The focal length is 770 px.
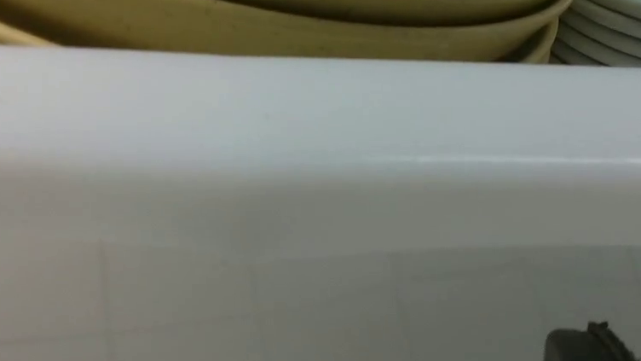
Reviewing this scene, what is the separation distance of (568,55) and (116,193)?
7.41 inches

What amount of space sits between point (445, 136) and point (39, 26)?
0.324ft

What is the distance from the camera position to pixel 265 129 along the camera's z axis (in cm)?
11.3

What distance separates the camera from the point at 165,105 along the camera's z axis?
0.378 feet

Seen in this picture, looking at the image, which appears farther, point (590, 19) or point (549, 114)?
point (590, 19)

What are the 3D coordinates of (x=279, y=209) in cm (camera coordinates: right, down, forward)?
(-0.6, 0.4, 11.4)

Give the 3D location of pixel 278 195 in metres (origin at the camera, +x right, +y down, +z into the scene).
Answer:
(-0.006, 0.002, 0.112)

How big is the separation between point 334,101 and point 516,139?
2.9 cm

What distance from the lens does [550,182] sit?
4.52 inches

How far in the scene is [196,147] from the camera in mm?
110

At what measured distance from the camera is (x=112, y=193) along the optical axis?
11.1 cm

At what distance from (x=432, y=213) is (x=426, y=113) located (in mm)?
16

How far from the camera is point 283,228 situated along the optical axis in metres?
0.116

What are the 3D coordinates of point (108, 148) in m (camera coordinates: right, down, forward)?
(-0.029, -0.005, 0.109)

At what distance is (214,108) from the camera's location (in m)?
0.116

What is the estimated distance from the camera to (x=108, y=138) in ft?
0.361

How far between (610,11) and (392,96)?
5.79 inches

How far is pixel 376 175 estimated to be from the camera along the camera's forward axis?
0.365ft
